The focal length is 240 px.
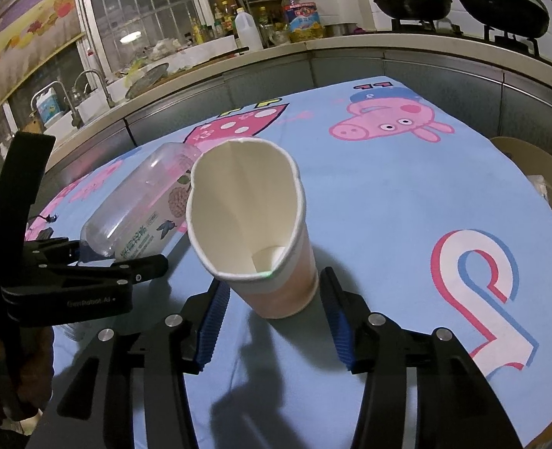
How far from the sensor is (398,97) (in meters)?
0.32

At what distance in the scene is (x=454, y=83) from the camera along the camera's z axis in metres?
0.37

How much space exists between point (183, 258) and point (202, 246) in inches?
4.52

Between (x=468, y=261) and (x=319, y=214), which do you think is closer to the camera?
(x=468, y=261)

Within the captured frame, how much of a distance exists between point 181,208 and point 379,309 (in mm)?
164

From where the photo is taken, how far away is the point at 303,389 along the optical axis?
99 mm

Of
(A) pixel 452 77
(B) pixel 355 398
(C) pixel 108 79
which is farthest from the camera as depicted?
(C) pixel 108 79

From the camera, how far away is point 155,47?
2.989 ft

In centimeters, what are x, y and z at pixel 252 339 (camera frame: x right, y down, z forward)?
(-1.4, 6.7, 12.6)

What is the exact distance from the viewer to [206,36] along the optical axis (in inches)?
39.32

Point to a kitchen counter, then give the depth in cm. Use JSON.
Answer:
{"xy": [349, 43], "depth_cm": 57.5}

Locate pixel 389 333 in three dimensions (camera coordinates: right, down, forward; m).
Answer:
(0.039, 0.038, 0.069)

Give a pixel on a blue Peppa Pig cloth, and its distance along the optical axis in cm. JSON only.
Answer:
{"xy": [406, 205], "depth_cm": 16.5}

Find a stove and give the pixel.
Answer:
(510, 41)

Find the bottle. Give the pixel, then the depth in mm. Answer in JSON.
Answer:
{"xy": [138, 212], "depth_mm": 155}

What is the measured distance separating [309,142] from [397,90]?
24.4cm

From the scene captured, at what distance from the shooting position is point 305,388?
3.89 inches

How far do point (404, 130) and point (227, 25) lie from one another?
1364mm

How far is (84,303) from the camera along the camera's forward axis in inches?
3.62

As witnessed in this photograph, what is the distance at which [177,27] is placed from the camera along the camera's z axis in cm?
95.7

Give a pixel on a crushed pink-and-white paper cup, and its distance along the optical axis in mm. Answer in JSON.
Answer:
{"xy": [257, 228], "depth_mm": 133}

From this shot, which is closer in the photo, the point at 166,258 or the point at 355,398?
the point at 355,398
